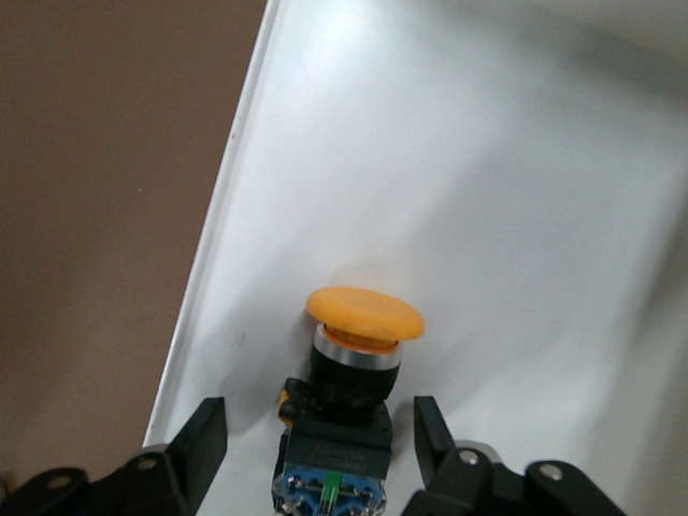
* **gripper centering move for the button seen at [348, 404]:** Right by 0.4 inches; up by 0.7 inches.
